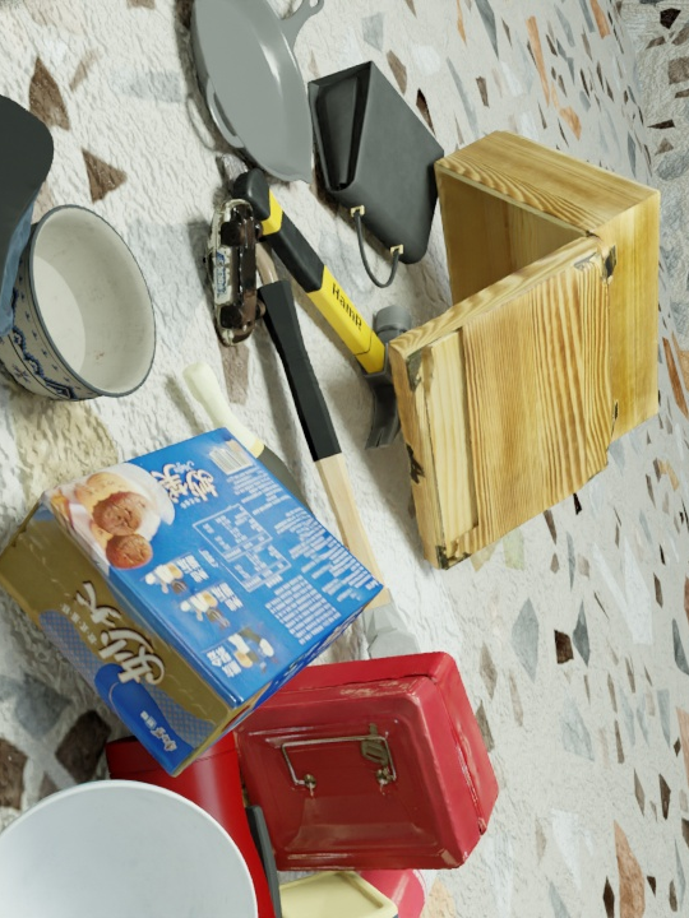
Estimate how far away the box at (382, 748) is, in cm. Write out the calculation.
Edges: (238, 765), (492, 765)
Physical size ≈ 17.5 cm
Size in pixels = 492 - 238 = 254 px
Focal length ≈ 1170 px
Distance from the camera = focal length × physical size / size in pixels = 1170 × 17.5 / 254 = 80.6 cm
